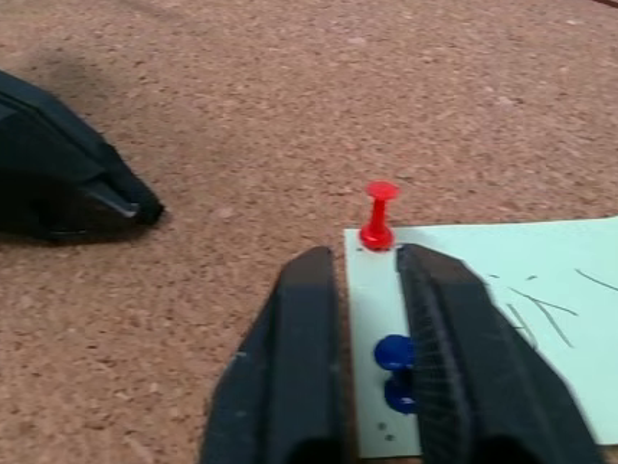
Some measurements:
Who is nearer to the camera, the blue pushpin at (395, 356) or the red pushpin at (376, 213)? the blue pushpin
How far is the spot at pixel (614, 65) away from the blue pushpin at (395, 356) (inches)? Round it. 5 inches
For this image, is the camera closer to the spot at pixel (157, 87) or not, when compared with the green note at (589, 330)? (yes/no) no
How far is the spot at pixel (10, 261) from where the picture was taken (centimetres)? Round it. 12 centimetres
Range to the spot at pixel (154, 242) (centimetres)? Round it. 12 centimetres
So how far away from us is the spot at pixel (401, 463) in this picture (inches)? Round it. 3 inches
